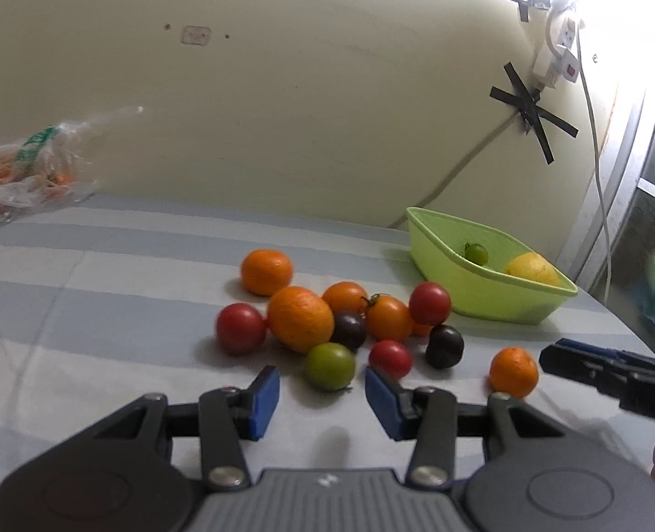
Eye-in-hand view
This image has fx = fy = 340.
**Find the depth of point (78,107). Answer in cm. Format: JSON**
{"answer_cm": 32.7}

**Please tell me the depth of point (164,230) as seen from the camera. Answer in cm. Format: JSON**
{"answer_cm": 32.8}

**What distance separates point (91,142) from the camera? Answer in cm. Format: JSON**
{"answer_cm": 35.0}

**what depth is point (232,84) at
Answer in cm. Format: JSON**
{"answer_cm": 37.6}

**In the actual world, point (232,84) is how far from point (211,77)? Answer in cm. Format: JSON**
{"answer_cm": 2.9}

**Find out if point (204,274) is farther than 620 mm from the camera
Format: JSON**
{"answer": false}

